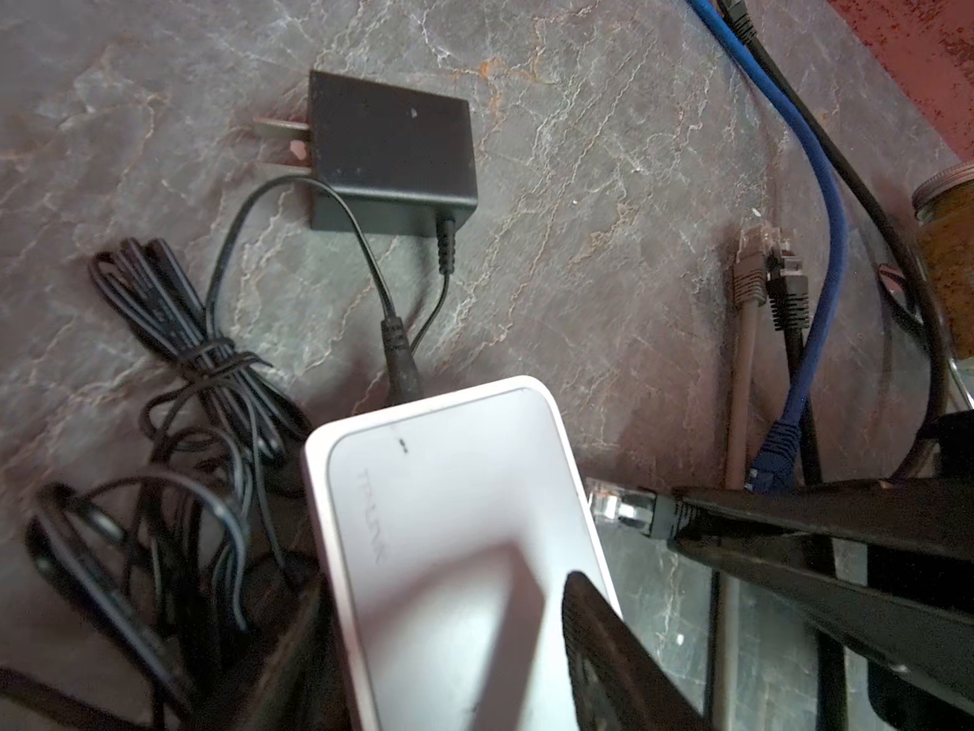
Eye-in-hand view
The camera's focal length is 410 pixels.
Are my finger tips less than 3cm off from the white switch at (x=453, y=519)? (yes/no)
Yes.
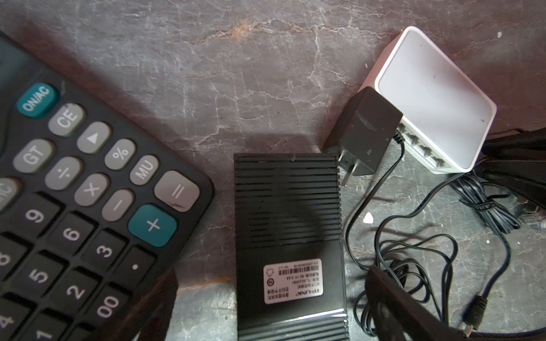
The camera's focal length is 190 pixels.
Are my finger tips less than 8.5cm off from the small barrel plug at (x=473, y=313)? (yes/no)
No.
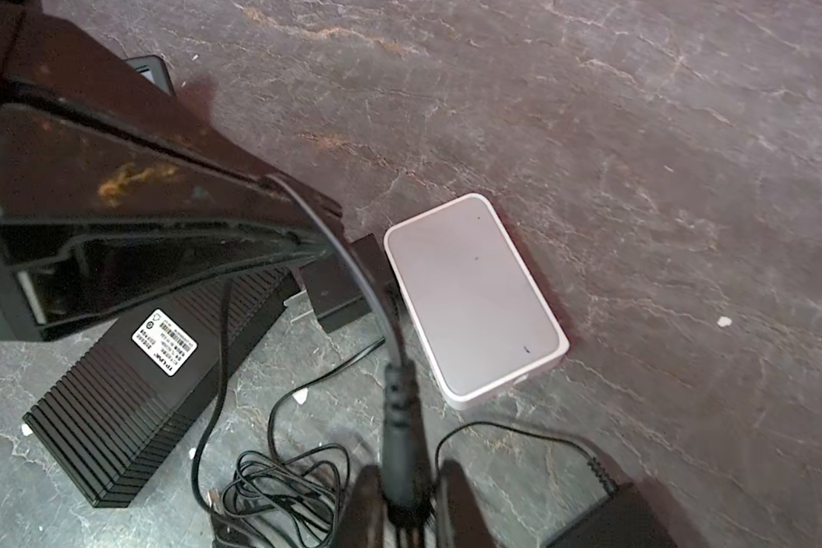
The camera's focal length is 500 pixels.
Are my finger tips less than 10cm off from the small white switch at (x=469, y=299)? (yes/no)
No.
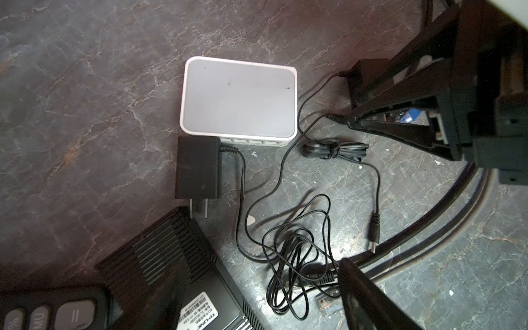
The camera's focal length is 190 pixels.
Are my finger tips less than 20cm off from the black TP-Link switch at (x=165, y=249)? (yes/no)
Yes.
